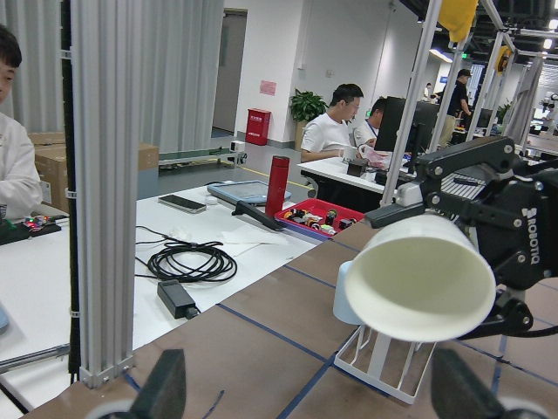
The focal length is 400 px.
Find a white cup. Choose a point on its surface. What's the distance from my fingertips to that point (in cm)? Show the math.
Where the fingertips would meet: at (312, 356), depth: about 16.0 cm
White cup: at (419, 284), depth: about 26.7 cm
Ahead = object depth - fingertip depth = 26.7 - 16.0 = 10.7 cm
Right of the fingertips: about 7.9 cm
Down from the fingertips: about -0.9 cm
Total distance = sqrt(ahead^2 + right^2 + down^2) = sqrt(10.7^2 + 7.9^2 + (-0.9)^2) = 13.3 cm
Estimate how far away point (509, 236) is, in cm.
30.1
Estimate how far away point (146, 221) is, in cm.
126.6
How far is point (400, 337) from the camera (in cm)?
25.1
